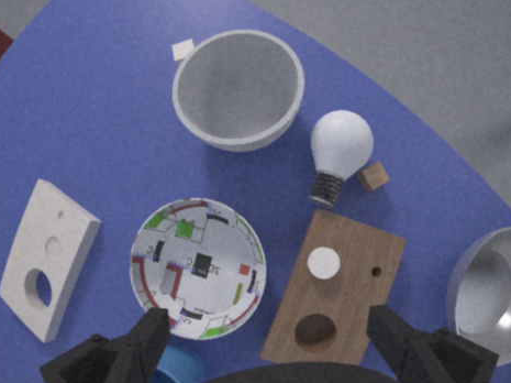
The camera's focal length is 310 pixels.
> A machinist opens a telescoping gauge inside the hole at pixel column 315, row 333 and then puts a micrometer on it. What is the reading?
4 cm
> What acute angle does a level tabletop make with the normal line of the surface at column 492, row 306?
90 degrees
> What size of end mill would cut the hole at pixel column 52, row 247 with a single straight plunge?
3 cm
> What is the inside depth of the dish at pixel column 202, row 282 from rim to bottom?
3 cm
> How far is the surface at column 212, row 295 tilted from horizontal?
0 degrees
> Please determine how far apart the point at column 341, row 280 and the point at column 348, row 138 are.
12 cm
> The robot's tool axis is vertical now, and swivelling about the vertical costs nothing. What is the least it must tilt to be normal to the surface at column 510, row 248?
58 degrees
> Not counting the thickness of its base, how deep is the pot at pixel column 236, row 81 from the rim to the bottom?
6 cm
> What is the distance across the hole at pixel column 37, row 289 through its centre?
5 cm
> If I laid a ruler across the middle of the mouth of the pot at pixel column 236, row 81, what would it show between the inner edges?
11 cm
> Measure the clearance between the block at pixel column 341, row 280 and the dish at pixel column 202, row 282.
2 cm
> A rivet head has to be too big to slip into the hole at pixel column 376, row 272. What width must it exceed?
1 cm
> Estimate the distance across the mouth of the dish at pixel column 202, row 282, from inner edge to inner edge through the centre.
12 cm
